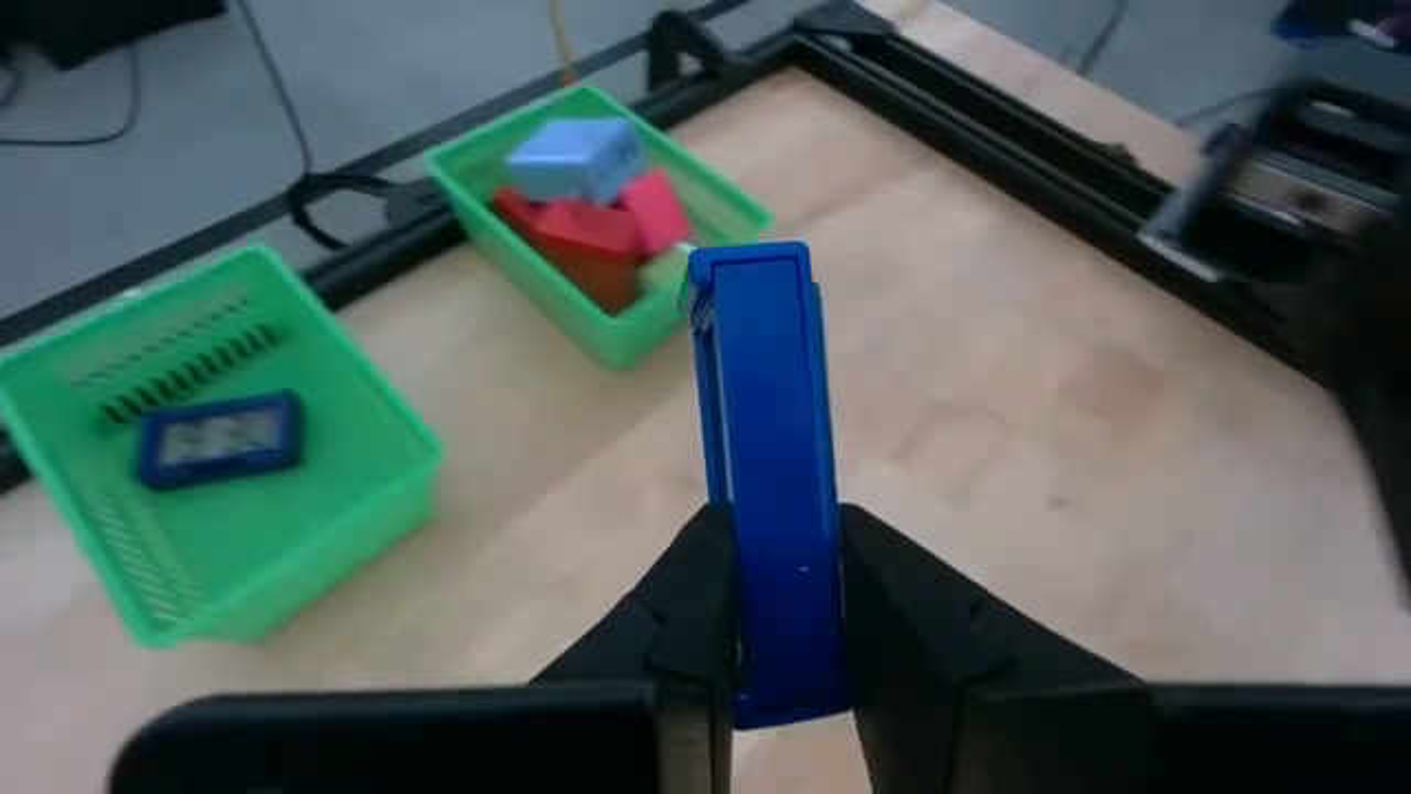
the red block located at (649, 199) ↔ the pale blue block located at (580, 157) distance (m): 0.04
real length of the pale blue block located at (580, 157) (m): 0.07
